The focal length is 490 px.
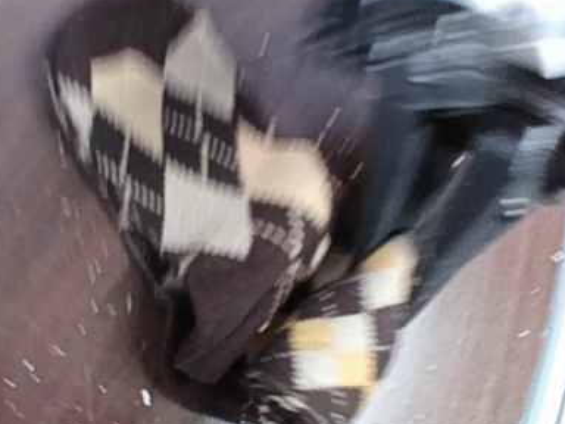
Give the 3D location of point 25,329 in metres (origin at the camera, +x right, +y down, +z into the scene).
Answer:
(-0.089, 0.041, 0.153)

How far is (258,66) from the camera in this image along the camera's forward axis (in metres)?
0.23

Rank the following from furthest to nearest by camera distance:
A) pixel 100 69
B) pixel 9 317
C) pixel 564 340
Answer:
pixel 564 340
pixel 100 69
pixel 9 317

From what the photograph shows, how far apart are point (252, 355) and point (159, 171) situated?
0.241 feet

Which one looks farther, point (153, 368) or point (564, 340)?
point (564, 340)

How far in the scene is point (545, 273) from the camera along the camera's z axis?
0.25m

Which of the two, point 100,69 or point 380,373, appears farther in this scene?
point 100,69

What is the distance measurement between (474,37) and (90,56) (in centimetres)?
16.0

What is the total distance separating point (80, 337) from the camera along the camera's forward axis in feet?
0.52

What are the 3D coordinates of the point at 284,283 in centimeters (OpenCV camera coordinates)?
(0.1, 2.4, 16.5)

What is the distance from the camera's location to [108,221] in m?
0.18

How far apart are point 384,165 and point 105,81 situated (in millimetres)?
112

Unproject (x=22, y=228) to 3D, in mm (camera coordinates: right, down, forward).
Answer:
(-96, 6, 166)

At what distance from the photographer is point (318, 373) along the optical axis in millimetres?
145

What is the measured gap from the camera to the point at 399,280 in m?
0.16

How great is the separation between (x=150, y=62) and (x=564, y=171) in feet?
0.54

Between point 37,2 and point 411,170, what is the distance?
19.0cm

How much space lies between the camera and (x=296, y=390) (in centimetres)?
14.0

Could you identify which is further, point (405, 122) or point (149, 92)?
point (149, 92)

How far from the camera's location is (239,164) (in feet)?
0.60

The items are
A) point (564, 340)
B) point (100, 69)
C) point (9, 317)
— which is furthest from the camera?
point (564, 340)

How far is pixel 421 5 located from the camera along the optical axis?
0.08 metres
